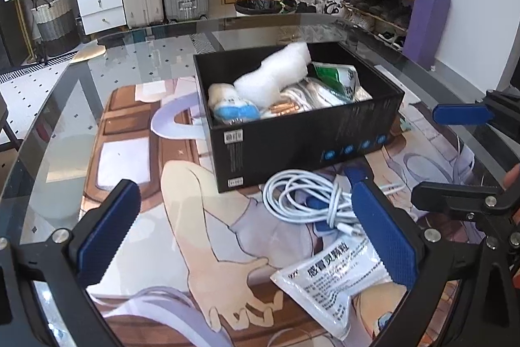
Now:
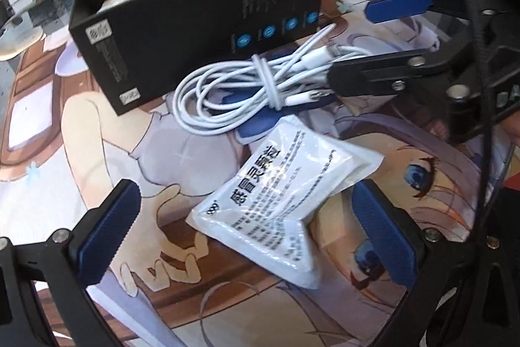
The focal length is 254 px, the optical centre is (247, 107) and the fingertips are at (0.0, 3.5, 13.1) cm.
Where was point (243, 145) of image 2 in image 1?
[318, 236]
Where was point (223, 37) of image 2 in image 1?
[316, 151]
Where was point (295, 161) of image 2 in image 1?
[357, 257]
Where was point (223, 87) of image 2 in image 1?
[309, 190]
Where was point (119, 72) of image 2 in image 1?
[235, 165]
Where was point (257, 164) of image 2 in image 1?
[331, 253]
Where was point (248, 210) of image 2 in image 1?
[316, 281]
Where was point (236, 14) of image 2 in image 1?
[331, 137]
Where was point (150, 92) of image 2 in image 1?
[250, 181]
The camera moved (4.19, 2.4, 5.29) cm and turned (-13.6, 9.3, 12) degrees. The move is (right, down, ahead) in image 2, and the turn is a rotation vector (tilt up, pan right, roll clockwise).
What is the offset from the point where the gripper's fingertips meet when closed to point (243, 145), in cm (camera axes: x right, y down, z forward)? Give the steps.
Same point in image 1: (318, 236)
Lens distortion: too large to triangulate
Depth ≈ 14.3 cm
Right of the camera = (x - centre x) × depth / focal length = (243 - 247) × 14.3 / 254 = -0.2 cm
Down from the camera = (y - centre y) × depth / focal length = (145 - 107) × 14.3 / 254 = 2.1 cm
From the fingertips = (right, down, depth) - fingertips = (-0.2, 2.1, 14.3) - (0.0, 3.5, 13.1) = (-0.2, -1.4, 1.2) cm
Would the fingertips close on that exact spot? no
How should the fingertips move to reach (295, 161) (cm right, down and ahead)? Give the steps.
Same point in image 1: (357, 257)
Lens distortion: too large to triangulate
Depth ≈ 11.7 cm
Right of the camera = (x - centre x) × depth / focal length = (295 - 247) × 11.7 / 254 = 2.2 cm
Down from the camera = (y - centre y) × depth / focal length = (161 - 107) × 11.7 / 254 = 2.5 cm
From the fingertips = (right, down, depth) - fingertips = (2.2, 2.5, 11.7) - (0.0, 3.5, 13.1) = (2.2, -1.0, -1.4) cm
Would the fingertips close on that exact spot? maybe
